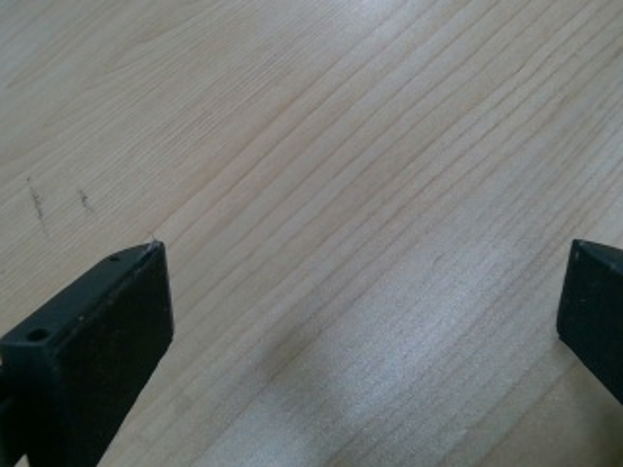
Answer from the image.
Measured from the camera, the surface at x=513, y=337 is 107 millimetres away.
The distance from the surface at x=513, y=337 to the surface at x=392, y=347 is 31 millimetres.
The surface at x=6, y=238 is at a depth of 185 millimetres.
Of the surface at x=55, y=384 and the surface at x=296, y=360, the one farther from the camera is the surface at x=296, y=360.
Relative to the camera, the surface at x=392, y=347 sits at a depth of 116 millimetres.
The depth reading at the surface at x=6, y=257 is 180 millimetres.
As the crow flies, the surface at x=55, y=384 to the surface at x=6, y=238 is 159 millimetres.
